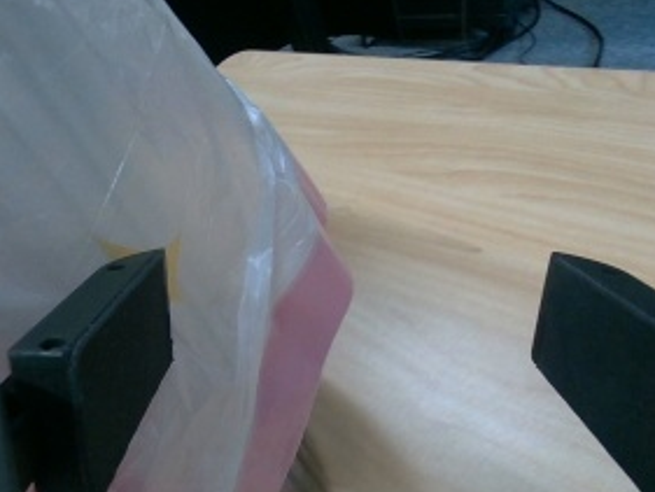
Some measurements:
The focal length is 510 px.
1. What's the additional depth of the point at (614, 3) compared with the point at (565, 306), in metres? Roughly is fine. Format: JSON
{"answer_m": 1.45}
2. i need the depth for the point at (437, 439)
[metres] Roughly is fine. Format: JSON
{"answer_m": 0.24}
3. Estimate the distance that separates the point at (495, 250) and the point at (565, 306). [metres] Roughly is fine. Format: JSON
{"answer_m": 0.22}
